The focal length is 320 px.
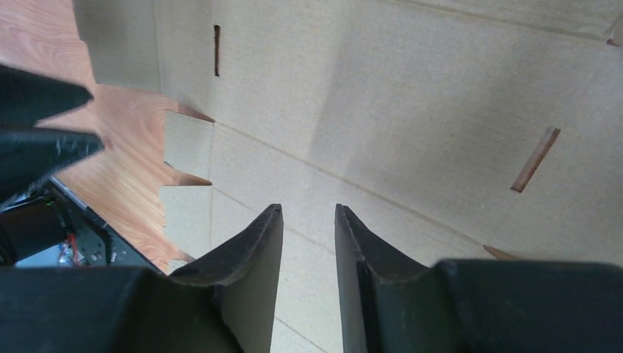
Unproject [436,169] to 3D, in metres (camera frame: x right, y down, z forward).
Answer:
(0.061, -0.002, 0.150)

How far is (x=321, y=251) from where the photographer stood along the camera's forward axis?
8.11 inches

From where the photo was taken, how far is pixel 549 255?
13.7 centimetres

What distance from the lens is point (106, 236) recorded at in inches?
14.58

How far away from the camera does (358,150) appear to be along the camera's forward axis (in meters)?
0.17

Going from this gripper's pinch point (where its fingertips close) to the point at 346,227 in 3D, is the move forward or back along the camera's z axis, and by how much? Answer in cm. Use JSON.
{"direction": "back", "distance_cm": 3.9}

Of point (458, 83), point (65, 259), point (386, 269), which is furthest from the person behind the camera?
point (65, 259)

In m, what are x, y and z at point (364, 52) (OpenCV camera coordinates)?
(0.027, -0.058, 0.150)

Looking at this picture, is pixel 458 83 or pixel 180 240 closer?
pixel 458 83

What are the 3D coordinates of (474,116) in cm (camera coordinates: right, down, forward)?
(7.1, -2.5, 13.4)

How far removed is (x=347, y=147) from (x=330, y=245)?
0.220ft

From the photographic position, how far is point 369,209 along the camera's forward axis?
0.18 metres

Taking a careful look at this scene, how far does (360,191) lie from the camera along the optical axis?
176 mm

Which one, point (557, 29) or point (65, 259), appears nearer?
point (557, 29)

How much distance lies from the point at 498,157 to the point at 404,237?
0.205 feet

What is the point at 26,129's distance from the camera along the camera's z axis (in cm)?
15.6

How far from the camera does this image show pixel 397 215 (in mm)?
169

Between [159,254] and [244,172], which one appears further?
[159,254]

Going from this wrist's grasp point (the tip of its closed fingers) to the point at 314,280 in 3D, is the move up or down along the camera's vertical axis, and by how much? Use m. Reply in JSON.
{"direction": "down", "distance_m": 0.055}

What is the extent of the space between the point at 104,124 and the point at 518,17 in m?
0.33

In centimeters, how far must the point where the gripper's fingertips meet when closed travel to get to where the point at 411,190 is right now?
6.0

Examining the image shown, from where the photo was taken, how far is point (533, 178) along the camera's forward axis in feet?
0.43

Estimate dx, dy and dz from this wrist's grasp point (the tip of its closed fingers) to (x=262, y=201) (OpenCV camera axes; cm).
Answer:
(-2.6, 0.1, 7.0)

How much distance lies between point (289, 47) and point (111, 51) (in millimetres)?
151

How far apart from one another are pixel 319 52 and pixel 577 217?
0.14 meters

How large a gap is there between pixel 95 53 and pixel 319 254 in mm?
218

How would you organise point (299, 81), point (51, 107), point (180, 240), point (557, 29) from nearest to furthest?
1. point (557, 29)
2. point (299, 81)
3. point (51, 107)
4. point (180, 240)
